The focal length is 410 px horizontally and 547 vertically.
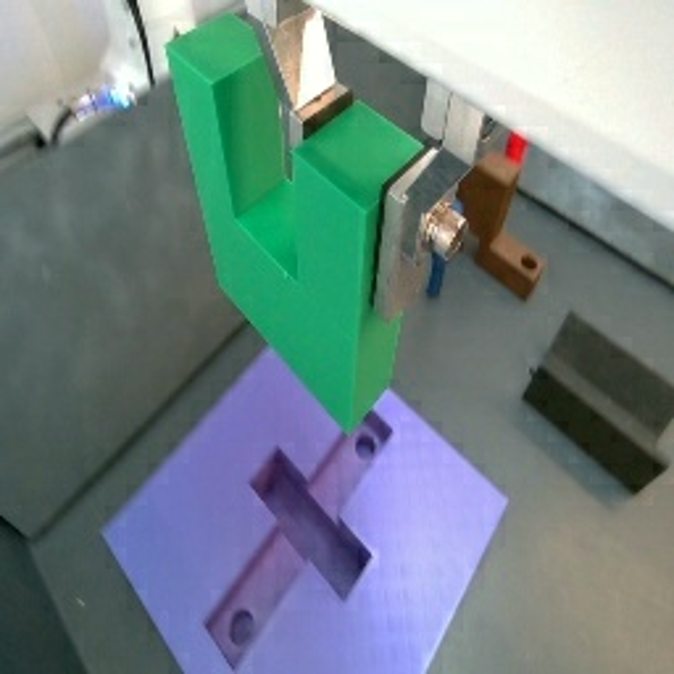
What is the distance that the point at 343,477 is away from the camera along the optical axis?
0.362 meters

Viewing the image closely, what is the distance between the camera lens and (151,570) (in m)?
0.307

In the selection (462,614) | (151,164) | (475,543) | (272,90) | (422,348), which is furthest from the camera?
(422,348)

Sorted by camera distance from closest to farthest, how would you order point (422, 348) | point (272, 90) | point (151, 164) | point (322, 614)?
point (272, 90) → point (322, 614) → point (151, 164) → point (422, 348)

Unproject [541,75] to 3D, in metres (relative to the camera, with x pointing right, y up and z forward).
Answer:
(0.033, 0.031, 0.064)

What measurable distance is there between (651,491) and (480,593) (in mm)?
191

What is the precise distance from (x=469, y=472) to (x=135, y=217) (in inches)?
14.16

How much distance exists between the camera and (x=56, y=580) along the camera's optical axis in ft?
1.160

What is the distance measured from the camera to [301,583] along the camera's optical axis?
0.304m

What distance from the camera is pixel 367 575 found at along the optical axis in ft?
1.006

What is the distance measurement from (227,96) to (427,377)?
34.1 centimetres

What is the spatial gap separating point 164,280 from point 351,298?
1.090 feet

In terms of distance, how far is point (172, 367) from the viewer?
430mm

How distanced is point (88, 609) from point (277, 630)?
17.6 cm

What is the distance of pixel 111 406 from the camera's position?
398 mm

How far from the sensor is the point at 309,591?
0.989 ft

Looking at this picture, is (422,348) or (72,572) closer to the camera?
(72,572)

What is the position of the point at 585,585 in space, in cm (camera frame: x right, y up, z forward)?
(22.1, -15.9, 35.2)

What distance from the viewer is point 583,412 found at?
0.387m

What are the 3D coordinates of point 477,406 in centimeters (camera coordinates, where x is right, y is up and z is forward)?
(15.6, -5.3, 43.2)

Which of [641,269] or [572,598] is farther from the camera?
[641,269]

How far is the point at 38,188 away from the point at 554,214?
1.978ft

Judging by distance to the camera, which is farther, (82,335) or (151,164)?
(151,164)
